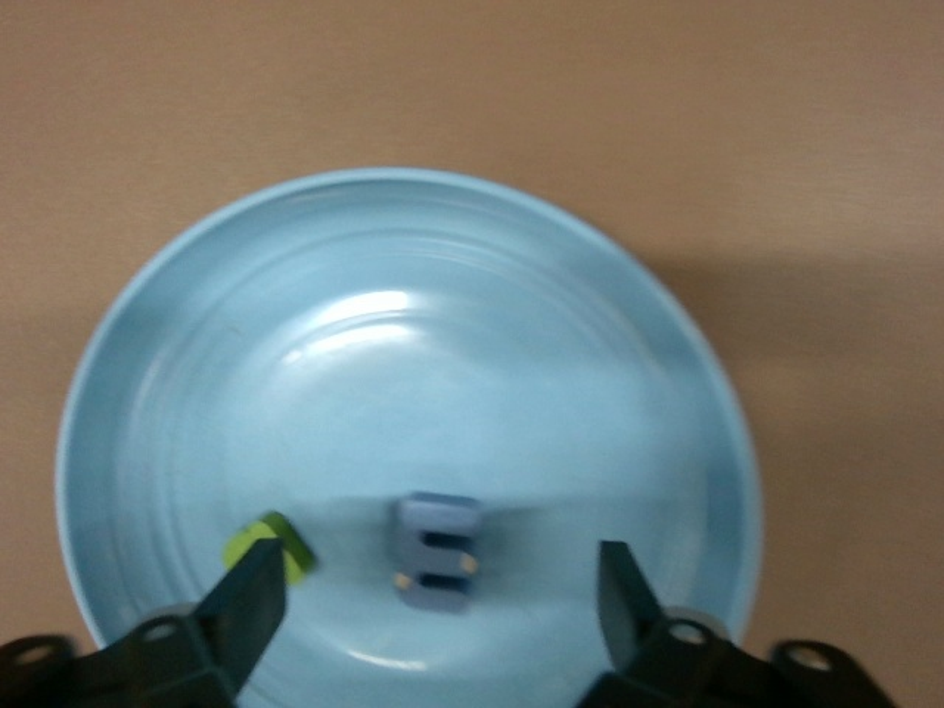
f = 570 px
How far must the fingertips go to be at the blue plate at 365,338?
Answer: 7.4 cm
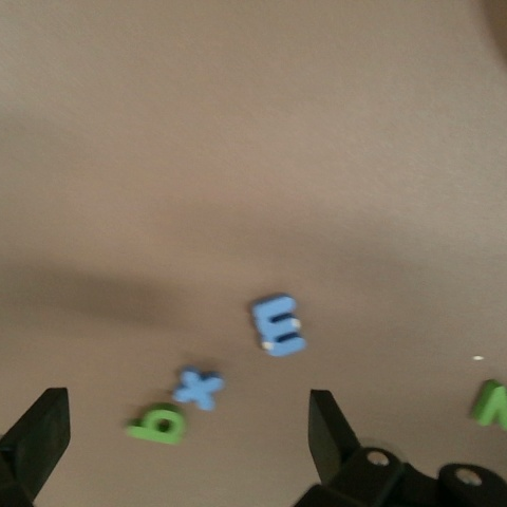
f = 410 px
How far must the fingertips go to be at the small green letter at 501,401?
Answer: 23.9 cm
